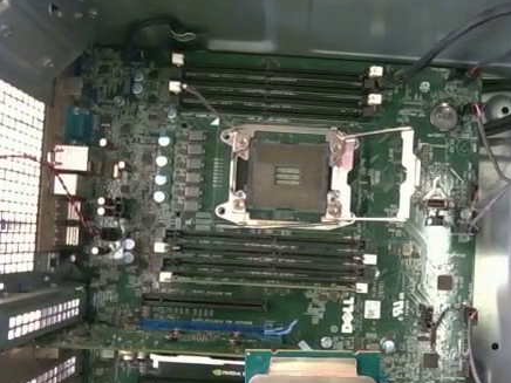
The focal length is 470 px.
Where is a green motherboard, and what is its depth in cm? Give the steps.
Position in the image: (284, 199)
Edges: (89, 251), (472, 260)
Size in the image = sqrt((472 - 89)**2 + (260 - 251)**2) = 383 px
Actual size ~ 28.1 cm
Depth = focal length * actual size / size in the image = 470 * 28.1 / 383 = 34.5 cm
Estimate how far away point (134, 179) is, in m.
0.344
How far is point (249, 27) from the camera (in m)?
0.312
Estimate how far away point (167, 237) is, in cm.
32.5
